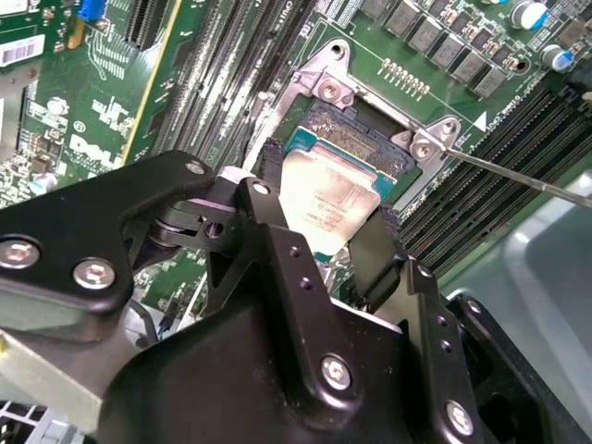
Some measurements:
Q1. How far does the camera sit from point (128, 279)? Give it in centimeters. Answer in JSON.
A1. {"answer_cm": 6.4}

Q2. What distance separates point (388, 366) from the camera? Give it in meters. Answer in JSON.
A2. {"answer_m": 0.079}

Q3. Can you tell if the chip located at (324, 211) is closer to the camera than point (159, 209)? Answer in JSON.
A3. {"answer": false}

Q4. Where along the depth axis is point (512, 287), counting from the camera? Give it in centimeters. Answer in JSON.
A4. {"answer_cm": 16.7}

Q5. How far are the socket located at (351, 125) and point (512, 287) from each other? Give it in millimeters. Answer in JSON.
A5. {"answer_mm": 105}

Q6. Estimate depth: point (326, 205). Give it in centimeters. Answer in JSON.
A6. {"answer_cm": 14.9}

